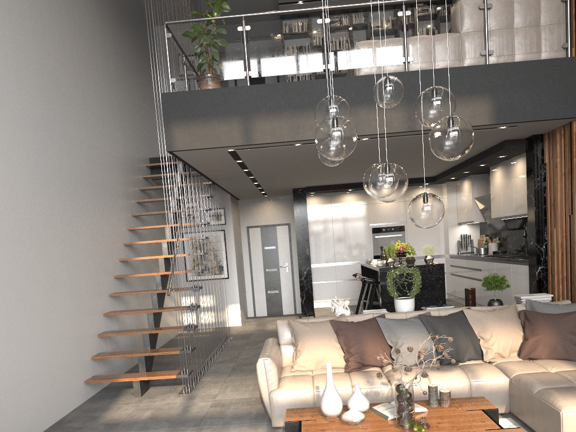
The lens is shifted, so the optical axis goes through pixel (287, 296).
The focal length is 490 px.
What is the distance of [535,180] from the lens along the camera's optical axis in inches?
232

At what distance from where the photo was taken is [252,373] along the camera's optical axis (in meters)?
6.19

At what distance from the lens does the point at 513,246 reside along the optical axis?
8087 mm

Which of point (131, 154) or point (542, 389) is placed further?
point (131, 154)

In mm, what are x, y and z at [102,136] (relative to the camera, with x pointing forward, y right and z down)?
(6531, -2466, -2112)

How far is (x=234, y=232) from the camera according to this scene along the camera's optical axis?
1008 centimetres

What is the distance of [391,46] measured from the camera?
16.8 feet

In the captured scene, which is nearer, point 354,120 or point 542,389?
point 542,389

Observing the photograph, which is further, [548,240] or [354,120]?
[548,240]

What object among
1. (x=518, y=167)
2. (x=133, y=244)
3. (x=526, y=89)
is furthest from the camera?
(x=133, y=244)

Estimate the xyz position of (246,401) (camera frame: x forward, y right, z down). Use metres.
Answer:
(5.05, -0.43, 1.08)

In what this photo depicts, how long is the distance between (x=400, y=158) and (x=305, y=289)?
3589 millimetres

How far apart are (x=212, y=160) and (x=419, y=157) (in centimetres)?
296

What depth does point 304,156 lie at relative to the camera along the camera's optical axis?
6.12 meters

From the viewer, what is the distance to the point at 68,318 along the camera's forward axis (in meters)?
5.27

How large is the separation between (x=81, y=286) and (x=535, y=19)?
564 centimetres

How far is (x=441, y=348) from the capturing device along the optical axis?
10.2 ft

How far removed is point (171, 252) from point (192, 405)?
2872mm

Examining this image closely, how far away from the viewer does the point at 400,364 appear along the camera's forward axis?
4457 millimetres

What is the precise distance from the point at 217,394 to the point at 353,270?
5312 millimetres

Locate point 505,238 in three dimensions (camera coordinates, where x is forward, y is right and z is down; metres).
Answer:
(8.38, 3.70, -0.99)

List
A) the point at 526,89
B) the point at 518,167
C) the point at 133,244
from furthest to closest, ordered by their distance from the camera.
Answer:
the point at 133,244 > the point at 518,167 > the point at 526,89

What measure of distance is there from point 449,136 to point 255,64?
325cm
